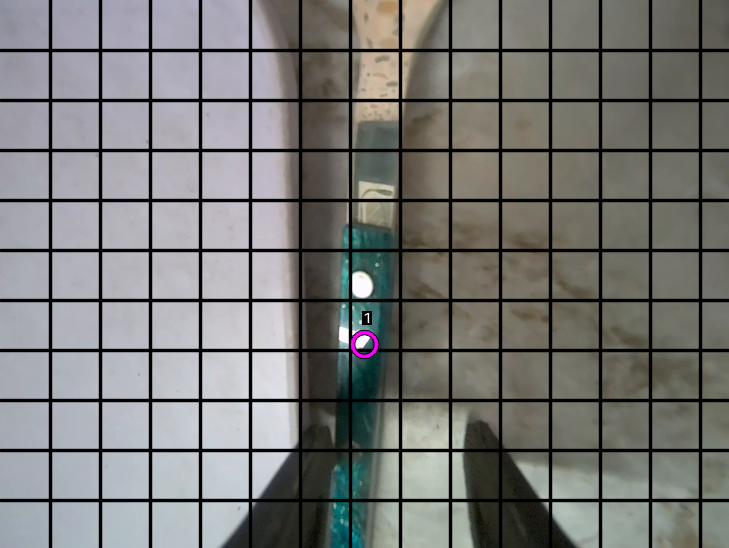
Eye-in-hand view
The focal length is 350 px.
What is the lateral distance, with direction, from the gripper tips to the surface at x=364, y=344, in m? Left 0.010 metres.
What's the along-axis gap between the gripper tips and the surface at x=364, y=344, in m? 0.006 metres.
